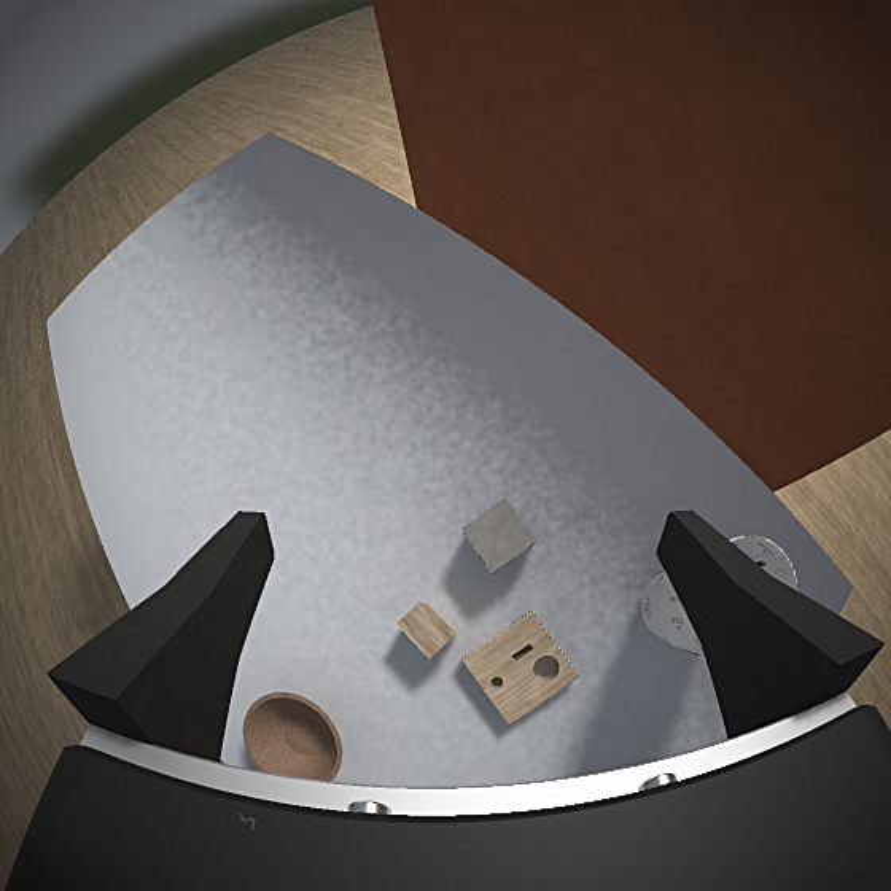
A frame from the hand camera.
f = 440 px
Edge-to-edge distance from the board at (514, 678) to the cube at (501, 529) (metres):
0.041
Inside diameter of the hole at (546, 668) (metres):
0.020
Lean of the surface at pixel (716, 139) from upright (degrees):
0
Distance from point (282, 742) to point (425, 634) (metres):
0.169
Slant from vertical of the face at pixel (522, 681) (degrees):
90
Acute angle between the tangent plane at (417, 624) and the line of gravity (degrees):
90
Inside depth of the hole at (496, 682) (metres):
0.010
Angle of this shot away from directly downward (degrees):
21
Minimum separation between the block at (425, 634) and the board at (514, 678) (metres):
0.017
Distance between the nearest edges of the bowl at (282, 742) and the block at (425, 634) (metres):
0.091
